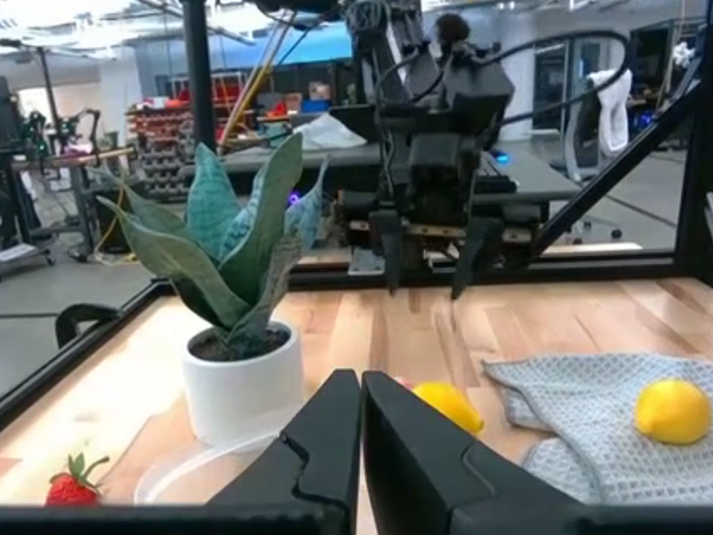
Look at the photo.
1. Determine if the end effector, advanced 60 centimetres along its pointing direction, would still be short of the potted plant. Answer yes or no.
no
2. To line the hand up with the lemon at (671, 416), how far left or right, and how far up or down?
I'd say 22.5 centimetres right and 13.6 centimetres down.
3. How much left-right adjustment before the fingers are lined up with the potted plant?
About 7.3 centimetres left.
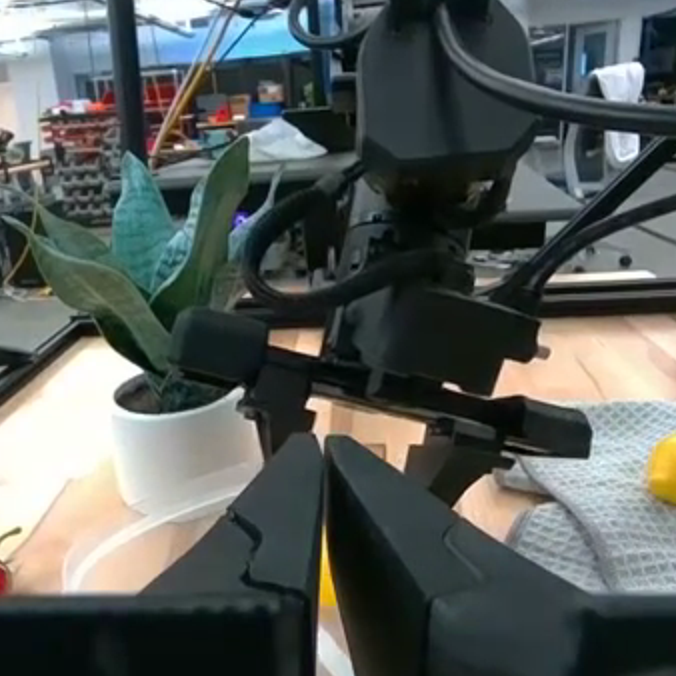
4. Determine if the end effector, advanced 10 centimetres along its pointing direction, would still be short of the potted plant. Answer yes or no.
yes
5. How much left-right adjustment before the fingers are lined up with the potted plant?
About 7.9 centimetres left.
